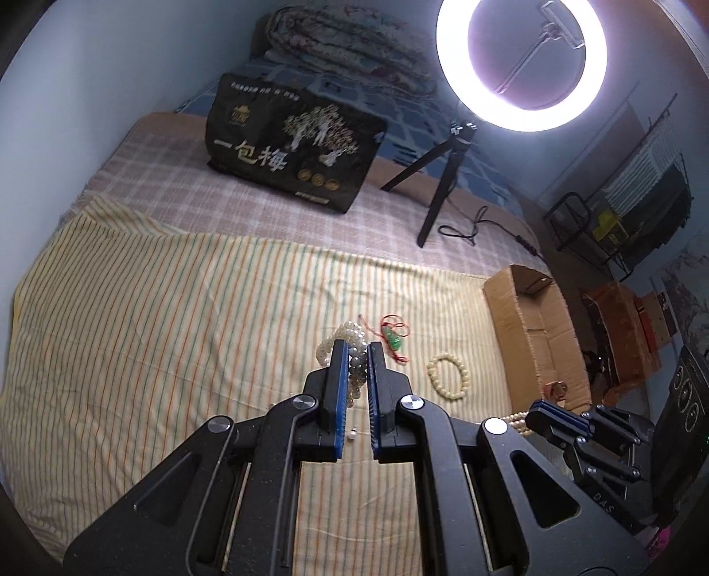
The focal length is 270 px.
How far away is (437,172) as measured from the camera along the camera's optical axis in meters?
0.629

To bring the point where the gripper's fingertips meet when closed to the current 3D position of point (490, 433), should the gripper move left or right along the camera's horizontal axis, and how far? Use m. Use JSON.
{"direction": "right", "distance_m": 0.038}

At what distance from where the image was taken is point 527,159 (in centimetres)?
160.0

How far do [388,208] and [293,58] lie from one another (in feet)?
2.650

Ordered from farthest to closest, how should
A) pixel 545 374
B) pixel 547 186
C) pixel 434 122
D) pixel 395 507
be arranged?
1. pixel 547 186
2. pixel 434 122
3. pixel 545 374
4. pixel 395 507

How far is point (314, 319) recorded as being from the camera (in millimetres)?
285

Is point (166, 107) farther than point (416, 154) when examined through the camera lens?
No

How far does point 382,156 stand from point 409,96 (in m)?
0.604

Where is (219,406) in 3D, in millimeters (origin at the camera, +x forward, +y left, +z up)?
(202, 120, -112)

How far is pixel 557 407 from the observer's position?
0.145 m

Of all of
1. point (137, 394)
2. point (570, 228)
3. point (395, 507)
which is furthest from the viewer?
point (570, 228)

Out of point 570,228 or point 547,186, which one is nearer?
point 547,186

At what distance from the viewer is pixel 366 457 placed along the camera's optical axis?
8.81 inches

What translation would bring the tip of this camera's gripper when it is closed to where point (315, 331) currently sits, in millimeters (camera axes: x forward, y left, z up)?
(148, 41, -19)

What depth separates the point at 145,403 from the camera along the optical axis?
0.171m

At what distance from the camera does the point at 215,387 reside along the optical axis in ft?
0.684

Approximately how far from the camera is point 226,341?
0.235m

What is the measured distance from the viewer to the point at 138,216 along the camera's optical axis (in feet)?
0.827

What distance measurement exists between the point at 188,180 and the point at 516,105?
46.2cm

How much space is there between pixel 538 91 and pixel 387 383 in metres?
0.394

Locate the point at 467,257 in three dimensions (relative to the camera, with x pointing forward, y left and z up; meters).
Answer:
(0.451, -0.197, 0.039)

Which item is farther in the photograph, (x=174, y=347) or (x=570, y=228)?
(x=570, y=228)

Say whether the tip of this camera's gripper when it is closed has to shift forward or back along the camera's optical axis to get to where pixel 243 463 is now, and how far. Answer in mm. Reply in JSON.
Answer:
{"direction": "back", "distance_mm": 69}

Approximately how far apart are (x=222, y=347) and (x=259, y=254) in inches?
4.57

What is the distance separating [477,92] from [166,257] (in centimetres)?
41.6

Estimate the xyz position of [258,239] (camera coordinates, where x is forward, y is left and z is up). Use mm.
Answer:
(308, 115, 48)

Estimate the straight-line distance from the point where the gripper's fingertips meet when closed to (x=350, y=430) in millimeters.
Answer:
151
